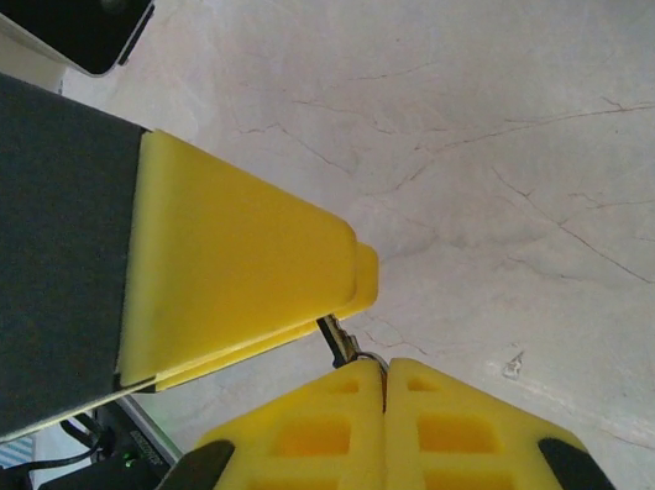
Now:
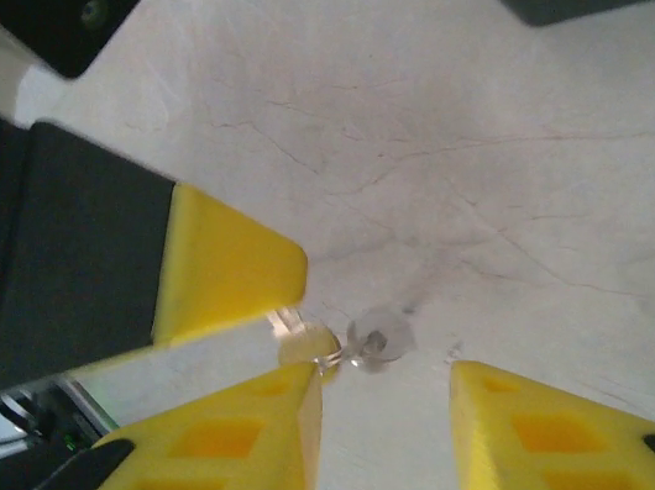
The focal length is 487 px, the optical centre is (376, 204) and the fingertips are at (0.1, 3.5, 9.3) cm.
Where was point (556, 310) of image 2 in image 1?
[635, 313]
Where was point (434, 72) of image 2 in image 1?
[470, 49]
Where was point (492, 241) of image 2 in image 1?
[551, 236]
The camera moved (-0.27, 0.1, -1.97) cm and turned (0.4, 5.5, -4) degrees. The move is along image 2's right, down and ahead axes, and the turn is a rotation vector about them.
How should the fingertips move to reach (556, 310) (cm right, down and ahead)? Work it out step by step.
Same point in image 1: (635, 313)
Lens distortion: small
Corrected for the turn = (635, 313) rotated by (-0.4, -5.5, 4) degrees = (570, 327)
Parallax in y = 327 − 310 = 17 px
Pixels from centre = 327 − 204 = 123 px
Depth = (focal length × move down − pixels from centre × move ahead) ÷ parallax = (487 × 0.1 − 123 × (-1.97)) ÷ 17 = (48.7 − (-242.31)) ÷ 17 = 291.01 ÷ 17 = 17.1 cm
Right of the camera = (x − centre x) × depth ÷ focal length = (556 − 376) × 17.1 ÷ 487 = 6.3 cm
Down from the camera = (y − centre y) × depth ÷ focal length = (310 − 204) × 17.1 ÷ 487 = 3.7 cm
Offset = (right, down, depth) − fingertips = (6.3, 3.7, 17.1) − (0.1, 3.5, 9.3) = (6.2, 0.2, 7.8) cm
Would closing now pinch that exact spot? no
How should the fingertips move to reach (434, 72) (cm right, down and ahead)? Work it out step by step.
Same point in image 1: (470, 49)
Lens distortion: small
Corrected for the turn = (470, 49) rotated by (-0.4, -5.5, 4) degrees = (432, 60)
Parallax in y = 60 − 72 = -12 px
Pixels from centre = 60 − 204 = -144 px
Depth = (focal length × move down − pixels from centre × move ahead) ÷ parallax = (487 × 0.1 − (-144) × (-1.97)) ÷ (-12) = (48.7 − 283.68) ÷ (-12) = -234.98 ÷ (-12) = 19.6 cm
Right of the camera = (x − centre x) × depth ÷ focal length = (434 − 376) × 19.6 ÷ 487 = 2.3 cm
Down from the camera = (y − centre y) × depth ÷ focal length = (72 − 204) × 19.6 ÷ 487 = -5.3 cm
Offset = (right, down, depth) − fingertips = (2.3, -5.3, 19.6) − (0.1, 3.5, 9.3) = (2.2, -8.8, 10.3) cm
Would closing now pinch that exact spot? no
